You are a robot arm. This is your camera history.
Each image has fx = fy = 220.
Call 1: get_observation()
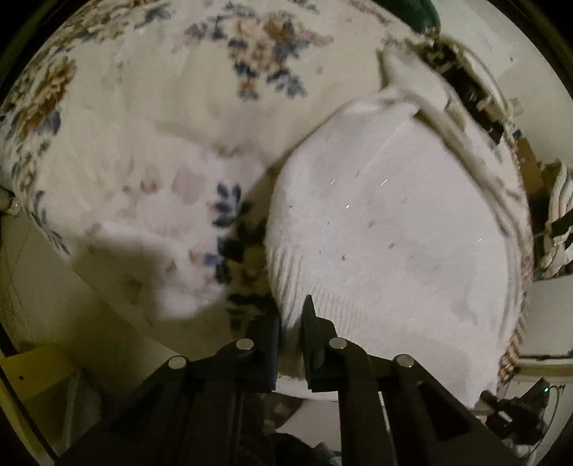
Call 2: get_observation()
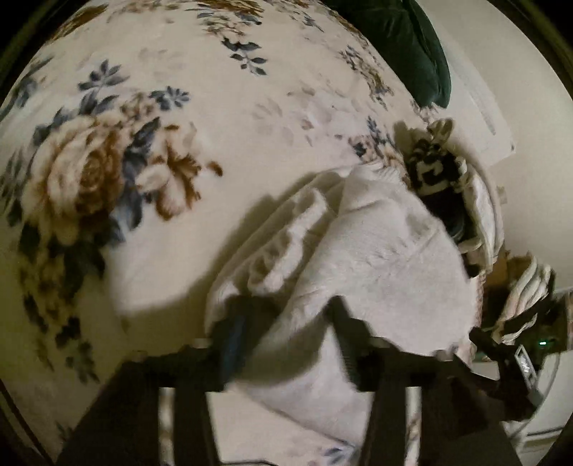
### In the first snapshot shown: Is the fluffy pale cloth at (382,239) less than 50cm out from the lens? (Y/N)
Y

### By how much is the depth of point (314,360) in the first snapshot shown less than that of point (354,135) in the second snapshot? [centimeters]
19.7cm

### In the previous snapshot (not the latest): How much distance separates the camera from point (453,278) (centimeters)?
20.9cm

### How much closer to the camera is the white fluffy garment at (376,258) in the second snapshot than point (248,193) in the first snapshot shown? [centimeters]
5.6cm

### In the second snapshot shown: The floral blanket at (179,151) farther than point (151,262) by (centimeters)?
2.4cm

